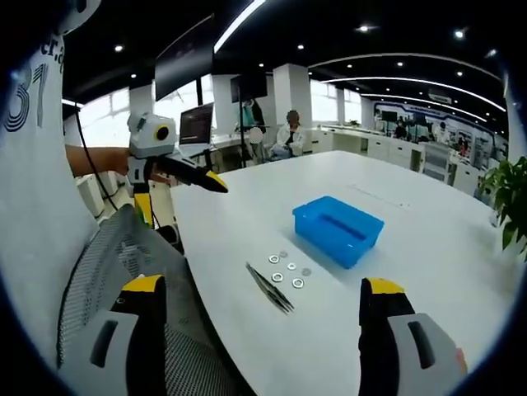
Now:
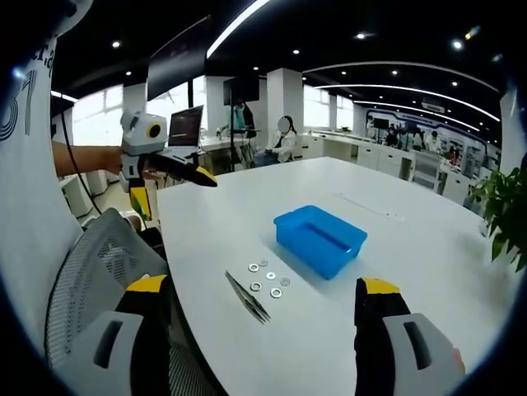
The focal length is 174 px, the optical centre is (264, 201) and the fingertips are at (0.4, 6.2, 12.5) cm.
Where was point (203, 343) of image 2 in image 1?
[226, 338]
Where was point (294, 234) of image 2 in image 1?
[312, 225]
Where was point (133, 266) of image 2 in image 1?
[148, 263]
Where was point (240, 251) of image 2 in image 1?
[259, 243]
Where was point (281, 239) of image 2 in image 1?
[299, 230]
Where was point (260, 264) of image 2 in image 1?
[280, 255]
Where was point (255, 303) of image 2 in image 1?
[278, 294]
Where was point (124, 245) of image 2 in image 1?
[140, 243]
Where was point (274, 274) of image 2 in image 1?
[295, 264]
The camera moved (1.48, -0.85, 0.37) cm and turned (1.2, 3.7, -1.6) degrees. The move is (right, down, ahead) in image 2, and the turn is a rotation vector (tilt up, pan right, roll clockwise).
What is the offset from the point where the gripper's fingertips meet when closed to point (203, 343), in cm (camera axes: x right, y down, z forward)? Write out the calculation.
Same point in image 1: (226, 338)
Lens distortion: too large to triangulate
Depth ≈ 16.4 cm
Right of the camera ≈ -8.1 cm
Down from the camera ≈ 18.8 cm
Offset = (right, down, depth) - fingertips = (-8.1, 18.8, 16.4) - (0.4, 6.2, 12.5) = (-8.5, 12.6, 3.9) cm
Between the fingers? no
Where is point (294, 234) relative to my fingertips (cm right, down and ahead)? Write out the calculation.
Same point in image 1: (312, 225)
Lens distortion: small
Corrected for the turn = (312, 225) rotated by (-1.2, -3.7, 1.6) degrees = (300, 229)
Disparity in x = 300 - 294 = 6 px, too small to triangulate
Depth ≈ 32.0 cm
Right of the camera = (x - centre x) × depth / focal length = (294 - 264) × 32.0 / 174 = 5.5 cm
Down from the camera = (y - centre y) × depth / focal length = (234 - 201) × 32.0 / 174 = 6.1 cm
Offset = (right, down, depth) - fingertips = (5.5, 6.1, 32.0) - (0.4, 6.2, 12.5) = (5.1, -0.1, 19.5) cm
Between the fingers? no
